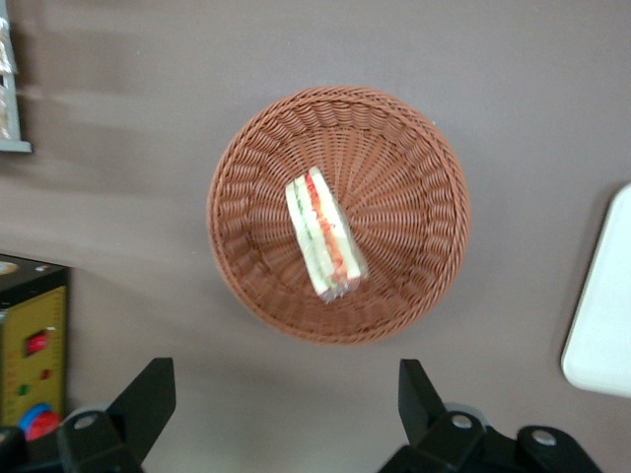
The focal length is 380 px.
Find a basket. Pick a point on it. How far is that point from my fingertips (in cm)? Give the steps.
Where the fingertips would meet: at (289, 364), depth ≈ 16.3 cm
Basket: at (414, 168), depth ≈ 45.6 cm
Ahead = object depth − fingertip depth = 45.6 − 16.3 = 29.3 cm
Right of the fingertips ≈ 12.7 cm
Down from the fingertips ≈ -14.0 cm
Distance = √(ahead² + right² + down²) = √(29.3² + 12.7² + (-14.0)²) = 34.9 cm
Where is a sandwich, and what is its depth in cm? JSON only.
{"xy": [323, 236], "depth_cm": 38.9}
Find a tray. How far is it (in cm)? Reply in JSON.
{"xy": [601, 306], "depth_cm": 47.4}
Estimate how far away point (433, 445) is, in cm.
9.3
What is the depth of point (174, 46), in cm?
46.0
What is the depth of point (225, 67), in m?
0.460
